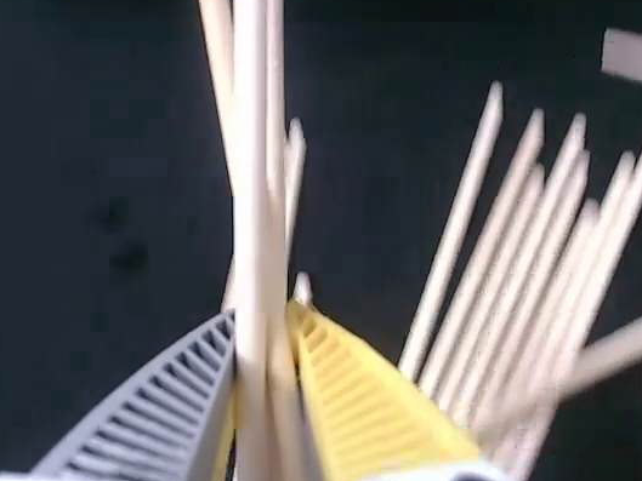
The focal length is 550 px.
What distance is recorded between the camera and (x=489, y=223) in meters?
0.233

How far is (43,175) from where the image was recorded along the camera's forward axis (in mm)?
304

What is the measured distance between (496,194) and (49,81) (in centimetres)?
28.0

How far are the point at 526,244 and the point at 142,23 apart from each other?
0.270 meters

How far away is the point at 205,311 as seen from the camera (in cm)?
24.3

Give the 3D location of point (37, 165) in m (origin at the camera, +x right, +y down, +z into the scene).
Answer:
(-0.163, -0.043, 0.309)

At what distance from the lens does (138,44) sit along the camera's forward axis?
0.338 metres

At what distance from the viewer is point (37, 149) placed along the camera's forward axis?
31.5 centimetres

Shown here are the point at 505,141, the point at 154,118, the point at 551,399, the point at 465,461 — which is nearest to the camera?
the point at 465,461

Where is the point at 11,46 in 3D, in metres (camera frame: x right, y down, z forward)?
(-0.214, -0.134, 0.369)

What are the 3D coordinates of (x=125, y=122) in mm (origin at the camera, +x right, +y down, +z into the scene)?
(-112, -67, 309)

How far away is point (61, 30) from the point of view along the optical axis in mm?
364

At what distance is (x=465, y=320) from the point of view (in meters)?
0.217

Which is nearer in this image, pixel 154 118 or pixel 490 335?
pixel 490 335

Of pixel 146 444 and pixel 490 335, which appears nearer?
pixel 146 444

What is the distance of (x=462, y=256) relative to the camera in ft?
0.753

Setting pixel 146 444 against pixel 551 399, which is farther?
pixel 551 399

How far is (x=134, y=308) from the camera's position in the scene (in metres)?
0.252

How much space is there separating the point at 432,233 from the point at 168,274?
0.122 meters

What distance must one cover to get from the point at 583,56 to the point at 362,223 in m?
0.128

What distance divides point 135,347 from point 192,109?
13.4cm

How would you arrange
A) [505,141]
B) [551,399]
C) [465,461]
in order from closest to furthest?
[465,461]
[551,399]
[505,141]

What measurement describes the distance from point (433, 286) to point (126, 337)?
0.449 feet
